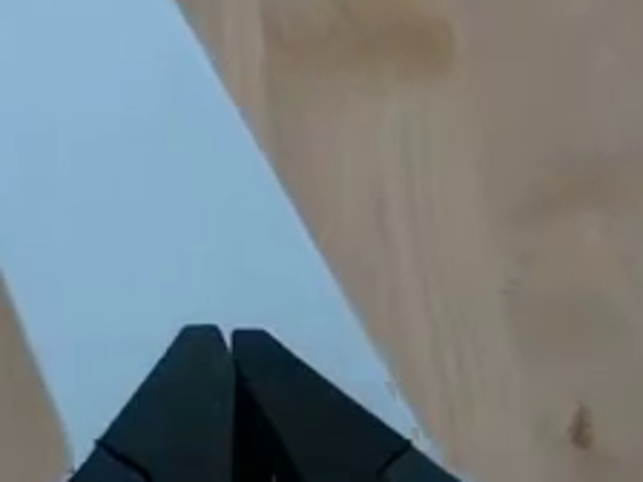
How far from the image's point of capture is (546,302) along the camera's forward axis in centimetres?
21.3

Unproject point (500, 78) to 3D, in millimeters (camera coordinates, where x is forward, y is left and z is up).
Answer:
(235, -41, 39)

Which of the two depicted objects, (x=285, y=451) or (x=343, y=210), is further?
(x=343, y=210)

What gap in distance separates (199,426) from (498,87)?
0.170 meters

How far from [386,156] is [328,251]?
0.028 m

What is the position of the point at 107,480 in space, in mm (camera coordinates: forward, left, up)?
(69, 16, -18)

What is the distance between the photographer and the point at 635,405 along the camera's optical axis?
20.4 cm

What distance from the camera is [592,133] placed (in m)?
0.228

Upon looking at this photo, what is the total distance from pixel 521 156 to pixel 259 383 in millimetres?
149

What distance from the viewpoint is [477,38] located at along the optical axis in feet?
0.785

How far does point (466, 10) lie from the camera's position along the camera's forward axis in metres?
0.243

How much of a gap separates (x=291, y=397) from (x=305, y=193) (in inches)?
5.51

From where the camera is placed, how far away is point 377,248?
0.218 meters

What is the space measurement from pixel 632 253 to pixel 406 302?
4.8 centimetres

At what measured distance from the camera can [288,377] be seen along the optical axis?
92mm

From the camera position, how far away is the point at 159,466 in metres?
0.072

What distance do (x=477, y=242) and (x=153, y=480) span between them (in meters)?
0.157

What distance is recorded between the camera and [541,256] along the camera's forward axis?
0.217m

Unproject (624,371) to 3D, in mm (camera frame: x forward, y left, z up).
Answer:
(207, -59, -26)
